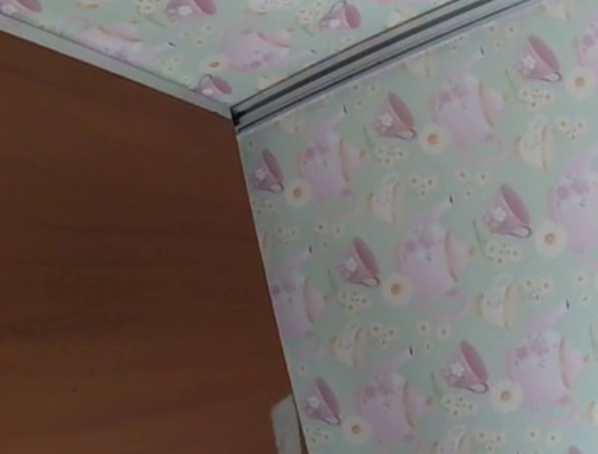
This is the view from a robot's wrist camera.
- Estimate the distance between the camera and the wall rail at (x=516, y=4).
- About 63.1 cm.
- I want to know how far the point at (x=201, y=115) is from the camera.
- I'd say 68.6 cm.
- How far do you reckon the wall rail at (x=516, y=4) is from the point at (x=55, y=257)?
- Around 59.7 cm.
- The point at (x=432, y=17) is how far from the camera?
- Estimated at 66.8 cm.
